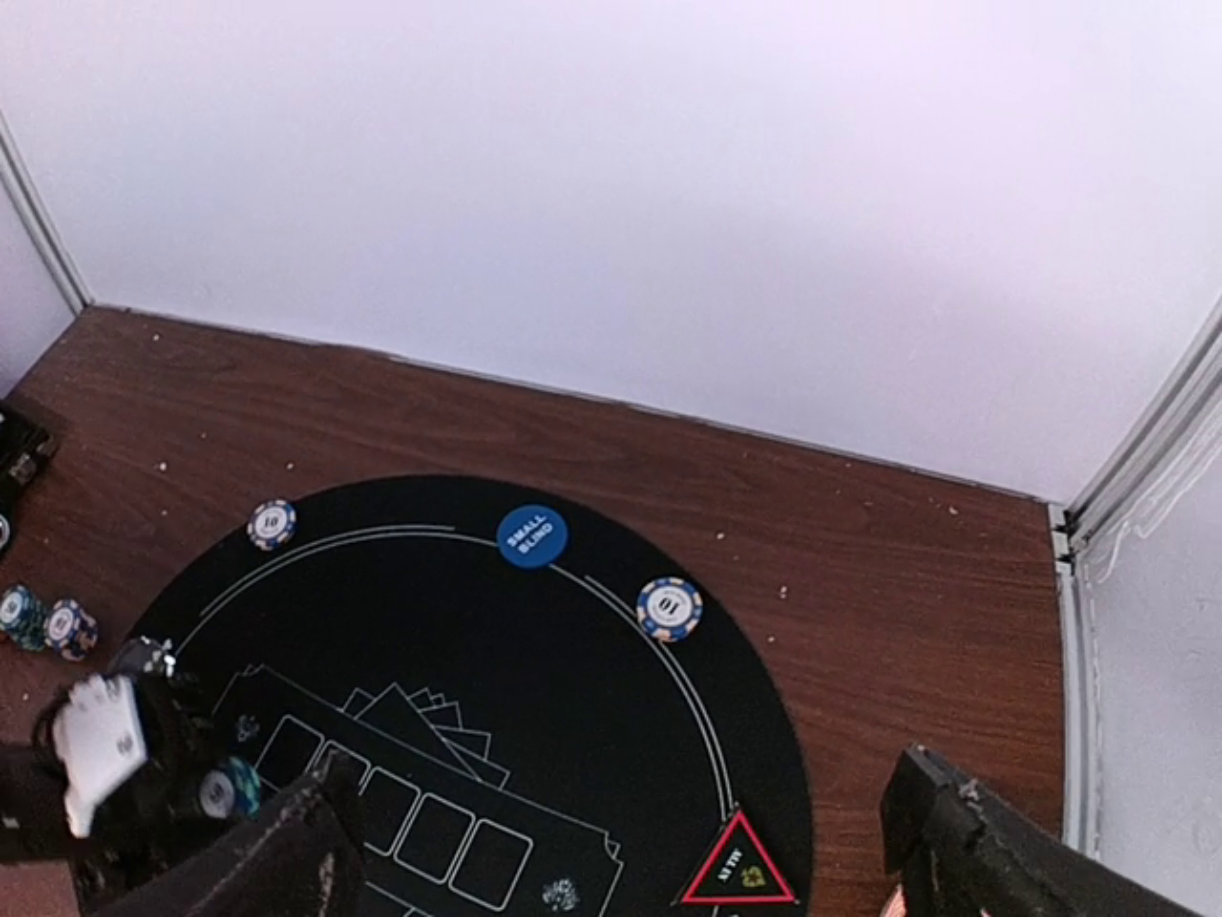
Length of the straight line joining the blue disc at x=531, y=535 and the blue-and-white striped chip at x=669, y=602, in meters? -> around 0.107 meters
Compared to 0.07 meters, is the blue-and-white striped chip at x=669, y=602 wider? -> nope
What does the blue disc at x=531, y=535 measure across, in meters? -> around 0.048 meters
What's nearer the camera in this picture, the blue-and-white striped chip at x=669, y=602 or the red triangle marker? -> the red triangle marker
